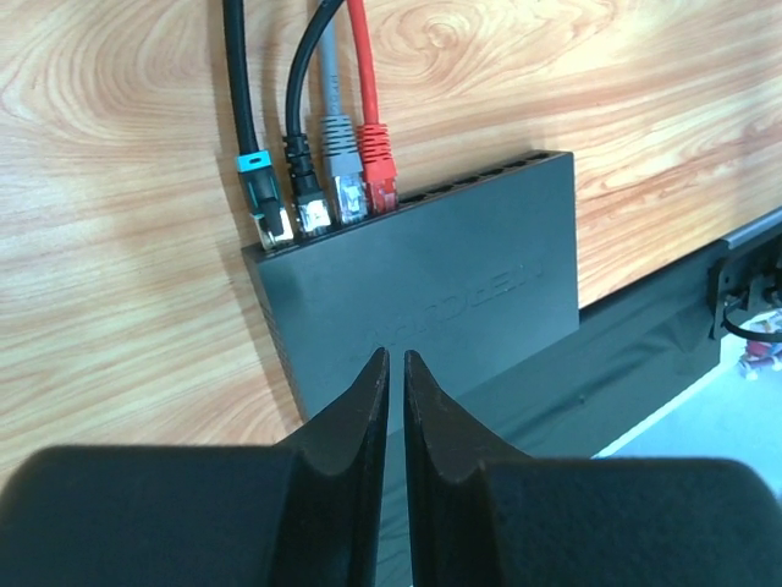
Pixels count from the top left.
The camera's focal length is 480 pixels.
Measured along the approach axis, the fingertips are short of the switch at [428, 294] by 2 in.
